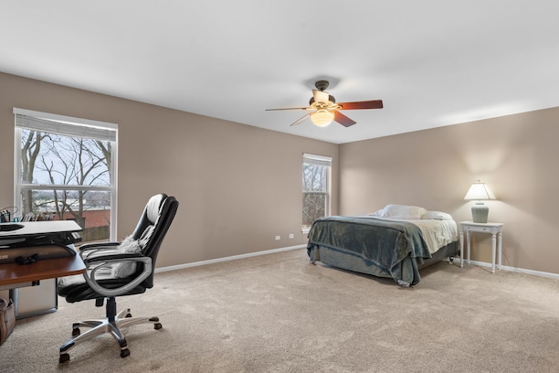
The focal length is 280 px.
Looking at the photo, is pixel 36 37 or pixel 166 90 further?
pixel 166 90

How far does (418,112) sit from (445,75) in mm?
1341

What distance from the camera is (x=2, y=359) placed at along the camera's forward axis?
1.87 metres

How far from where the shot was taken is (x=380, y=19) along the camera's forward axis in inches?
82.0

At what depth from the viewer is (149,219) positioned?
2.37 meters

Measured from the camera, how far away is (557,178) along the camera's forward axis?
3.98m

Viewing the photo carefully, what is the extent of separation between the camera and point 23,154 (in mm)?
3094

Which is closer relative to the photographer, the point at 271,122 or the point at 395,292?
the point at 395,292

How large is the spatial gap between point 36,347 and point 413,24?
3634mm

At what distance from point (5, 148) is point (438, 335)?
4.49 meters

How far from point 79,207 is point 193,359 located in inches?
102

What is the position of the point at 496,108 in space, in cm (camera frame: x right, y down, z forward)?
(305, -110, 407)

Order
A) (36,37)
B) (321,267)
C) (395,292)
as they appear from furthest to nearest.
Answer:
(321,267) → (395,292) → (36,37)

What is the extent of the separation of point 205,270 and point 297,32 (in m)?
3.29

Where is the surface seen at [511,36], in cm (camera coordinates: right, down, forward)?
(182, -118, 228)

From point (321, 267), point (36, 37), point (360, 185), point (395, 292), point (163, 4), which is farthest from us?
point (360, 185)

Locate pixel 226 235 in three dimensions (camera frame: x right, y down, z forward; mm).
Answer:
(-892, 815, 4715)

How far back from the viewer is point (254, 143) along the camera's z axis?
515 cm

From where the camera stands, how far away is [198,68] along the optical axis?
288 cm

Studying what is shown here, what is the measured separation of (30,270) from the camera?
1.27m

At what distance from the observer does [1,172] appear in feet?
9.56

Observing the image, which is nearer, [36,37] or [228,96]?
[36,37]

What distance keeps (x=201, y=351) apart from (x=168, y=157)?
2.83 m
